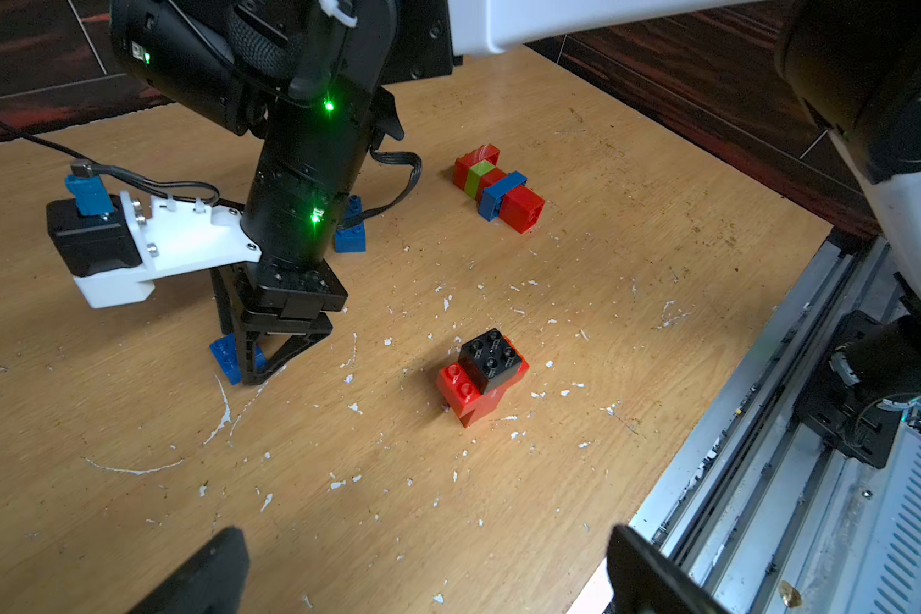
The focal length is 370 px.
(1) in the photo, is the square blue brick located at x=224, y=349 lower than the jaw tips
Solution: No.
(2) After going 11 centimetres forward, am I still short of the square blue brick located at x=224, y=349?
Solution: Yes.
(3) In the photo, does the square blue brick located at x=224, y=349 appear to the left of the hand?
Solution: Yes.
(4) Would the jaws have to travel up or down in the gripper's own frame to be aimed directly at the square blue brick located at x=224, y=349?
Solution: Down.
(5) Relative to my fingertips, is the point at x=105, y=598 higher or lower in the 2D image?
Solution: Lower.
